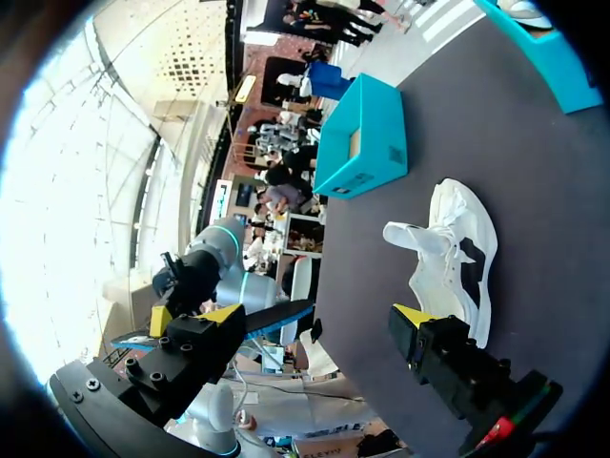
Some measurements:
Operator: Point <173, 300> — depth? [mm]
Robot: roughly 199 mm
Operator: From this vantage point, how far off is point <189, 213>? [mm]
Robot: roughly 5517 mm
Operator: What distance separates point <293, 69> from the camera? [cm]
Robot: roughly 483.1 cm
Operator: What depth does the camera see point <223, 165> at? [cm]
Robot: roughly 612.2 cm
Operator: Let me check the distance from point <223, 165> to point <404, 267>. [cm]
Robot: roughly 711.9 cm
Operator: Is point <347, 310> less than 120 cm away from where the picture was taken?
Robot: yes
